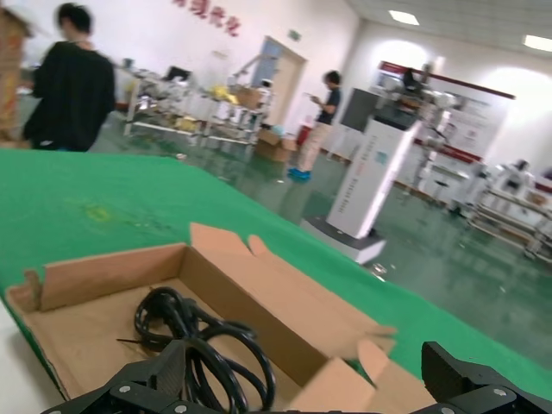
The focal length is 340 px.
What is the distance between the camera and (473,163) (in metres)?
5.836

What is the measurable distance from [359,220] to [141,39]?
3.967m

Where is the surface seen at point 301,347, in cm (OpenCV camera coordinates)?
(2.6, 15.1, 36.8)

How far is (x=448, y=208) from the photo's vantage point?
6066 millimetres

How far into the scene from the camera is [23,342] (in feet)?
0.997

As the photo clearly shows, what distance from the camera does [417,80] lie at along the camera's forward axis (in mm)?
2366

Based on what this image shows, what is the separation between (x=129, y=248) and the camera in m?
0.498

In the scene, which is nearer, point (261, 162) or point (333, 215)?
point (333, 215)

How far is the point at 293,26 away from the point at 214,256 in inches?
255.54

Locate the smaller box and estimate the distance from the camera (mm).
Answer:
[104, 276], 372 mm

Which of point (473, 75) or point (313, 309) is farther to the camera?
point (473, 75)

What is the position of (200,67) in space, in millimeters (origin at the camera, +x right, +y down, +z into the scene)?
(-1217, -2225, 5293)

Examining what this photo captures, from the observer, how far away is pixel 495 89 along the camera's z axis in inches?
222.94

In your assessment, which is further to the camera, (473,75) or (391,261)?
(473,75)

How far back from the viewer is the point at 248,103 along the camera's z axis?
17.419 feet

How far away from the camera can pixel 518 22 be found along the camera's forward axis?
4993 millimetres

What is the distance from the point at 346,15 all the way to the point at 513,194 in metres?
4.487

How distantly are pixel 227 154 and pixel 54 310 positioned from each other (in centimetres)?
486.8
